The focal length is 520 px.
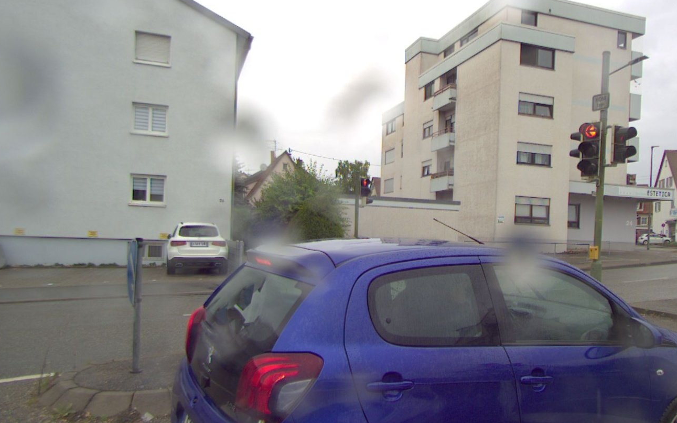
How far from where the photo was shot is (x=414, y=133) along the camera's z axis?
3983 cm

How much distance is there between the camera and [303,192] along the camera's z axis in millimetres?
18017

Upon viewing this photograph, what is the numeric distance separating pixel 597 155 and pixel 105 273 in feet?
58.3

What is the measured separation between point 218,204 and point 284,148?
44.4m

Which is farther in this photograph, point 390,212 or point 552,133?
point 552,133

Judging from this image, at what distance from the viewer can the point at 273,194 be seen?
18623mm

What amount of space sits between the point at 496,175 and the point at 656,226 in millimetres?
57172

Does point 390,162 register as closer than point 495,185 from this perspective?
No

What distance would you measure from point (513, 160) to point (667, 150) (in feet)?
181

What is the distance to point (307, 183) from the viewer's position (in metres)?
18.3

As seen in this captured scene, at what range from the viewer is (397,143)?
48.0 metres

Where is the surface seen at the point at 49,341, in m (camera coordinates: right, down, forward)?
(-10.41, 4.53, 19.06)

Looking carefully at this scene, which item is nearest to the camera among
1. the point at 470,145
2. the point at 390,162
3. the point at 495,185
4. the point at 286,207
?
the point at 286,207

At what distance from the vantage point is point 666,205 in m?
66.0

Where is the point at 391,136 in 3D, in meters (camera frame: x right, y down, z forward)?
(5.12, -6.88, 49.63)

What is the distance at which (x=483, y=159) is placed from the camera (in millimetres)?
30224

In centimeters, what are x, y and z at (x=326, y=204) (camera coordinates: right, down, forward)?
(-38, -23, 1717)

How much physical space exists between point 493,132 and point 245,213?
668 inches

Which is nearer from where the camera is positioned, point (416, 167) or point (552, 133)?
point (552, 133)

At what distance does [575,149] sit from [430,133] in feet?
96.7

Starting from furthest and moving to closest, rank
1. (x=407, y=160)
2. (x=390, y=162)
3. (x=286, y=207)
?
(x=390, y=162) > (x=407, y=160) > (x=286, y=207)

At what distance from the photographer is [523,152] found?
29.9 metres

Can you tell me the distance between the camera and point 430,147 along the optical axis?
120 ft
